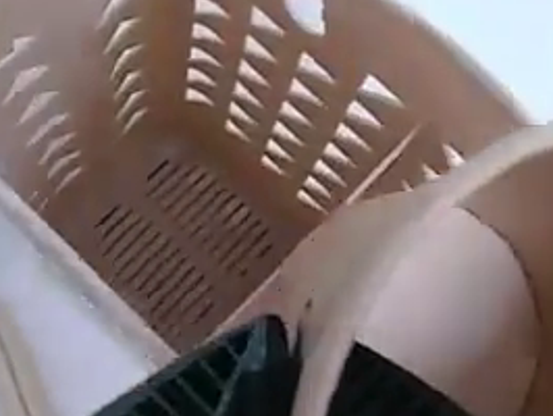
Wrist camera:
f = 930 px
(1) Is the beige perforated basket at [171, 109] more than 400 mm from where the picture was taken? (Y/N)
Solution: N
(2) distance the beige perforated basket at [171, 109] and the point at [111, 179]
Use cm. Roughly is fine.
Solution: Around 3 cm.
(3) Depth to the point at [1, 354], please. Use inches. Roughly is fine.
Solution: Estimated at 12 in.
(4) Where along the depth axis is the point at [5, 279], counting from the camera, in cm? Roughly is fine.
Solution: It's roughly 30 cm from the lens.
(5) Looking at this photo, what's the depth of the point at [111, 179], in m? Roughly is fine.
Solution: Its depth is about 0.31 m.
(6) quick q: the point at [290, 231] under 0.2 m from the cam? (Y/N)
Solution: N
